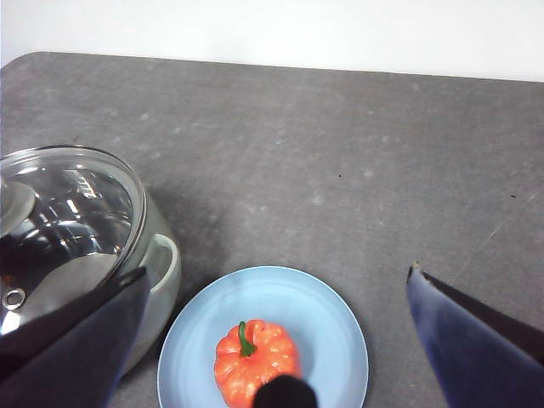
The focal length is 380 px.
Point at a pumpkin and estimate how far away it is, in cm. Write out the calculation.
Location: (256, 361)
Edges: (216, 384), (289, 336)
Span in the image = √((289 − 216)² + (384 − 336)²) = 87 px
True span ≈ 7.4 cm
Depth = focal length × true span / span in the image = 380 × 7.4 / 87 = 32.3 cm
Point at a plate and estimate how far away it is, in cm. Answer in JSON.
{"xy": [331, 332], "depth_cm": 39.9}
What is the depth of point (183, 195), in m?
0.556
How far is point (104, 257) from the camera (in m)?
0.484
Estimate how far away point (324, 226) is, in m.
0.498
